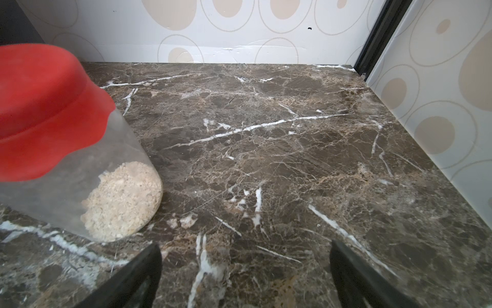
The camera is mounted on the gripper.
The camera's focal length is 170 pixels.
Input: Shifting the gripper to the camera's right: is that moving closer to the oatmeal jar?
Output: no
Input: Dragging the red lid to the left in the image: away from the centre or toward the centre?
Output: away from the centre
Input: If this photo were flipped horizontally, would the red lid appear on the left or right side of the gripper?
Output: right
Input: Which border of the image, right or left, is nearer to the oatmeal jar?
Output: left
